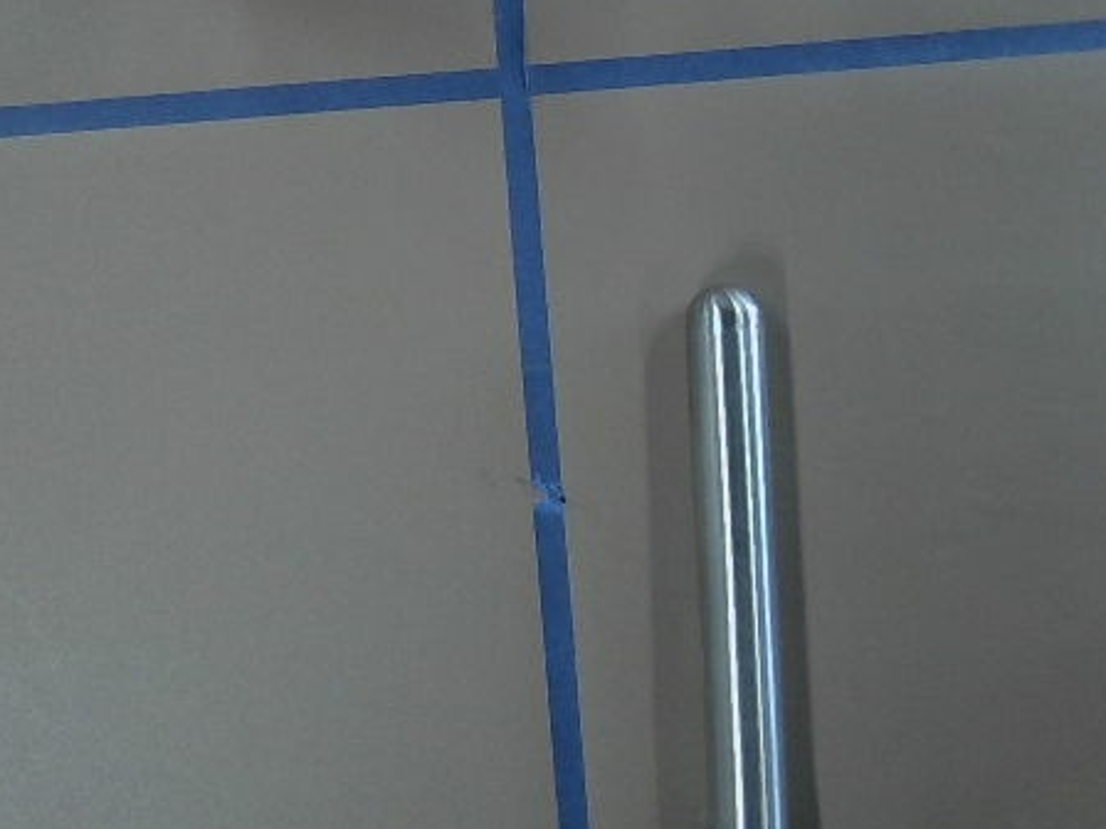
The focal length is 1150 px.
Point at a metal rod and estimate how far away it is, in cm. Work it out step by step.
Location: (739, 571)
Edges: (702, 565), (776, 562)
Apparent size = √((776 - 702)² + (565 - 562)²) = 74 px
Actual size ≈ 2.3 cm
Distance = focal length × actual size / apparent size = 1150 × 2.3 / 74 = 35.7 cm
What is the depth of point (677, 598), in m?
0.38
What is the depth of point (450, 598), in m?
0.38
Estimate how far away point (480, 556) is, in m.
0.38
